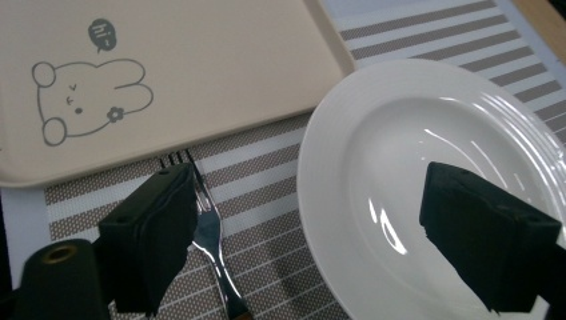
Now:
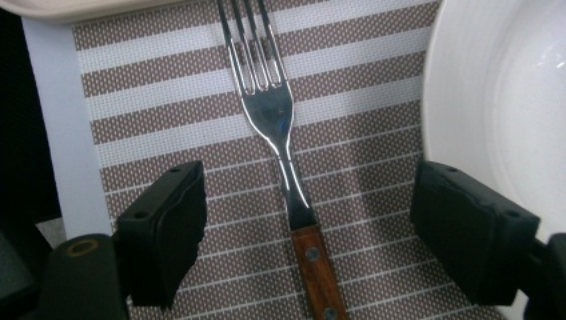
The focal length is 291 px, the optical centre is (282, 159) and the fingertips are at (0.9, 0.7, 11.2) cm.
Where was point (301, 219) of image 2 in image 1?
[237, 309]
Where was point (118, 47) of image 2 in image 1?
[82, 198]
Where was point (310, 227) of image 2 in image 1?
[244, 314]
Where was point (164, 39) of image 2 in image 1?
[120, 187]
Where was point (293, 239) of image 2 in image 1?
out of view
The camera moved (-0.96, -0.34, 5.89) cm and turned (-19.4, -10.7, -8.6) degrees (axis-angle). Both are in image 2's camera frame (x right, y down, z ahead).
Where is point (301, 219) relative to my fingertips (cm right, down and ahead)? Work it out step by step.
Same point in image 1: (237, 309)
Lens distortion: small
Corrected for the turn = (237, 309) rotated by (19.4, 10.7, 8.6) degrees = (281, 195)
Disparity in y = 195 - 219 = -24 px
Pixels from centre = 195 - 159 = 36 px
Depth = (focal length * move down - pixels from centre * move ahead) / disparity = (291 * (-0.34) - 36 * 5.89) / (-24) = (-98.94 - 212.04) / (-24) = -310.98 / (-24) = 13.0 cm
Right of the camera = (x - centre x) * depth / focal length = (301 - 282) * 13.0 / 291 = 0.8 cm
Down from the camera = (y - centre y) * depth / focal length = (219 - 159) * 13.0 / 291 = 2.7 cm
Offset = (right, down, depth) - fingertips = (0.8, 2.7, 13.0) - (0.9, 0.7, 11.2) = (-0.1, 2.0, 1.8) cm
Would the fingertips close on that exact spot? no
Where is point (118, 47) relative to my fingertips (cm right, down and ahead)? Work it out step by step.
Same point in image 1: (82, 198)
Lens distortion: small
Corrected for the turn = (82, 198) rotated by (19.4, 10.7, 8.6) degrees = (154, 75)
Disparity in x = 154 - 118 = 36 px
Pixels from centre = 154 - 282 = -128 px
Depth = (focal length * move right - pixels from centre * move ahead) / disparity = (291 * (-0.96) - (-128) * 5.89) / 36 = (-279.36 - (-753.92)) / 36 = 474.56 / 36 = 13.2 cm
Right of the camera = (x - centre x) * depth / focal length = (118 - 282) * 13.2 / 291 = -7.4 cm
Down from the camera = (y - centre y) * depth / focal length = (47 - 159) * 13.2 / 291 = -5.1 cm
Offset = (right, down, depth) - fingertips = (-7.4, -5.1, 13.2) - (0.9, 0.7, 11.2) = (-8.3, -5.8, 2.0) cm
Would the fingertips close on that exact spot? no
